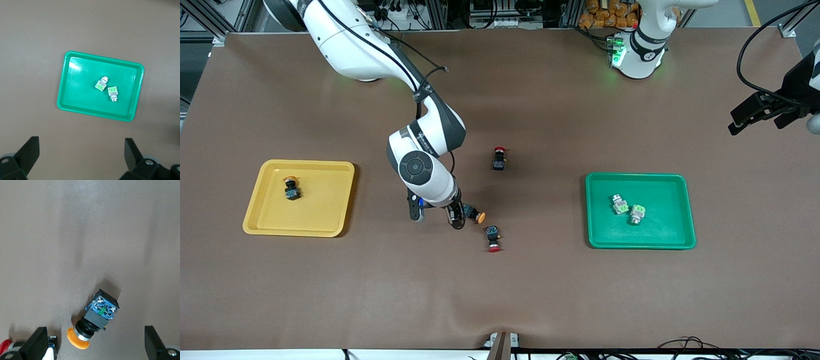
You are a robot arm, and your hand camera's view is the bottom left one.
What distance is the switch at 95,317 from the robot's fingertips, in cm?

5.7 cm

